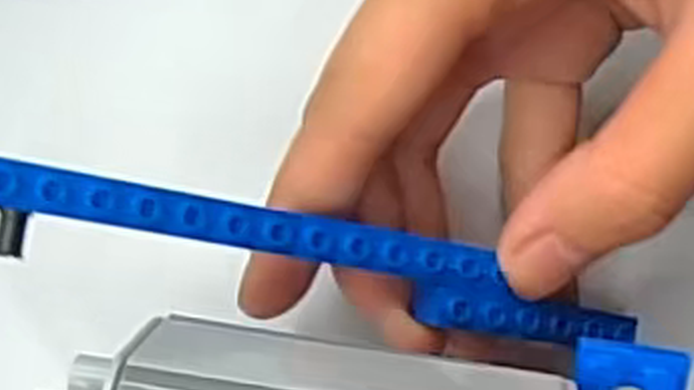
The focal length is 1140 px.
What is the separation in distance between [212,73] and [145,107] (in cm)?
1.7

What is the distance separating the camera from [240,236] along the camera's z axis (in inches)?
7.54

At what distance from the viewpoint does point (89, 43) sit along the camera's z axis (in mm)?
261

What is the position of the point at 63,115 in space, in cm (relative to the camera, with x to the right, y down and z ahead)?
(-6.5, -1.8, 25.8)

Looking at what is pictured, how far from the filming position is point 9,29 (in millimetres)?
258

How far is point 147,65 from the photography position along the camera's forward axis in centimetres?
26.3

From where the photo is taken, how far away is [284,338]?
0.563 ft

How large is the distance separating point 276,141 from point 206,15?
0.113 feet

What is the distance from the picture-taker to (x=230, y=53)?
0.865 ft

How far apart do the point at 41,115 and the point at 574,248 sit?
124mm

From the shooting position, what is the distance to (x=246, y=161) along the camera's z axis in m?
0.260

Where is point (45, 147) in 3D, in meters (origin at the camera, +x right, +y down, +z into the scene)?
(-0.069, -0.011, 0.256)

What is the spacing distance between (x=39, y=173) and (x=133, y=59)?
0.091 m

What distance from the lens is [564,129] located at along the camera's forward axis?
0.239m

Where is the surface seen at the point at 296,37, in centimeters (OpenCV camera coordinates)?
(-1.2, -3.6, 26.3)

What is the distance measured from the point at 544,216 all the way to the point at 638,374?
45 mm

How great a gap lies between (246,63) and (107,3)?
35 millimetres

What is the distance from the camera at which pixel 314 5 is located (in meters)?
0.264
